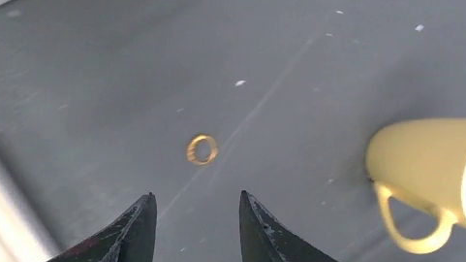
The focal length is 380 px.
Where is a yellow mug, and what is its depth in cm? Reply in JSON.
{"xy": [450, 168], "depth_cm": 25.7}
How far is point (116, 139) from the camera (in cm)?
26.7
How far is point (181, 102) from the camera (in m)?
0.279
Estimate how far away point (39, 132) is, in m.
0.249
